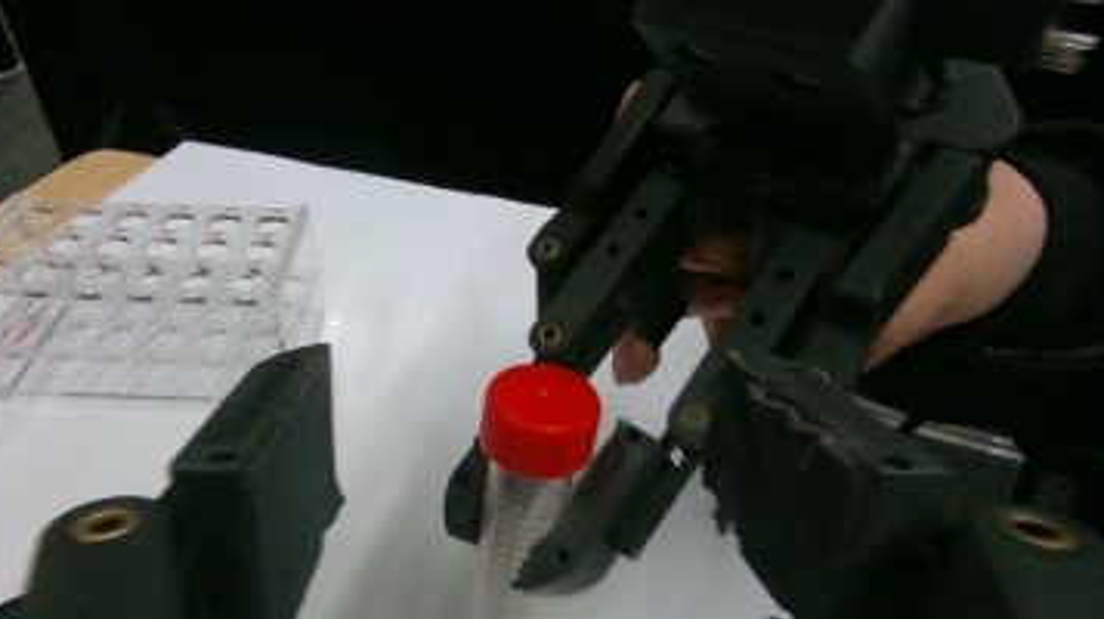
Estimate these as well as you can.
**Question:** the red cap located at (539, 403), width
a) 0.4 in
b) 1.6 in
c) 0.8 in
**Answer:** c

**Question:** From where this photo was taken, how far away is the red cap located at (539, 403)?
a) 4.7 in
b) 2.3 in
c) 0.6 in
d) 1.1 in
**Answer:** a

